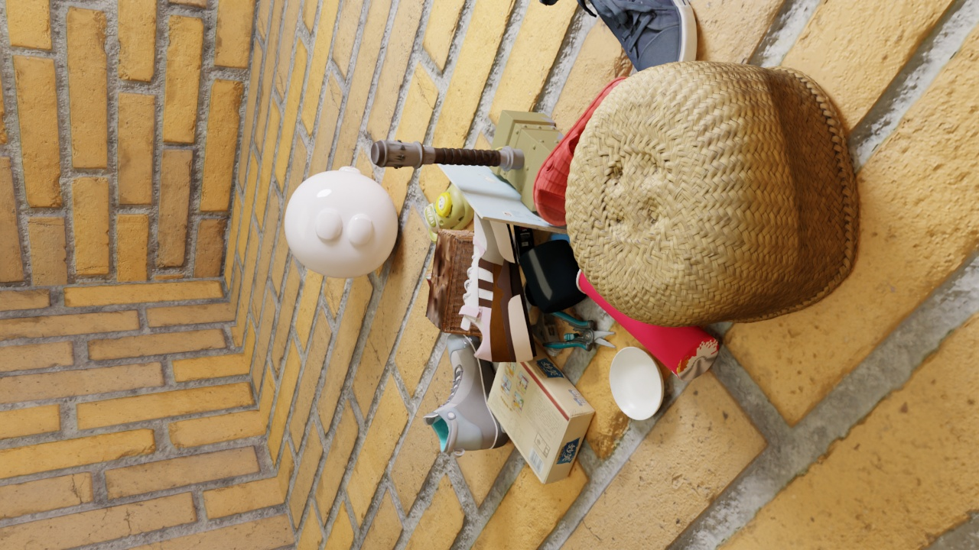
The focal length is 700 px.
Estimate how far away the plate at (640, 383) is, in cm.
100.2
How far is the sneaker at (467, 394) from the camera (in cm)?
134.5
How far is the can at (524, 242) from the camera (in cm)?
122.6
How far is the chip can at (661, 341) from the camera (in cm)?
96.0
